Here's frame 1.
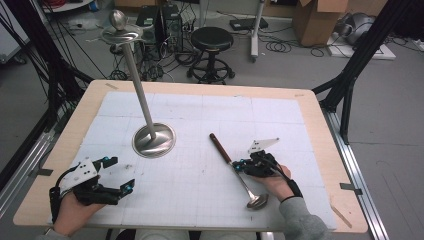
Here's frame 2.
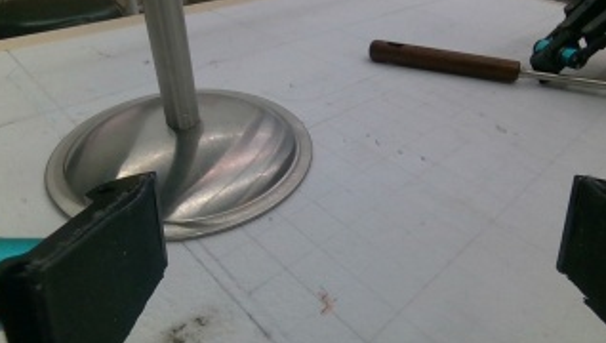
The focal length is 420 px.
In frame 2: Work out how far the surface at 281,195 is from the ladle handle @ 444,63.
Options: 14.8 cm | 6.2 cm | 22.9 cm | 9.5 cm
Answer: 22.9 cm
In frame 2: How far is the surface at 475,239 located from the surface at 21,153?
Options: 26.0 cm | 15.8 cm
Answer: 26.0 cm
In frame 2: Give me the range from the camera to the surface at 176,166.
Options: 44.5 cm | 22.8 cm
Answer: 22.8 cm
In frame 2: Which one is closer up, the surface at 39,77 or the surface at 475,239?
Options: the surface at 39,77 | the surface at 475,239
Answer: the surface at 475,239
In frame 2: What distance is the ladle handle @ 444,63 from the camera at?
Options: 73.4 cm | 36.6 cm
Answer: 36.6 cm
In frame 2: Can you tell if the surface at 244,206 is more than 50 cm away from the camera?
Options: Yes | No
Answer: No
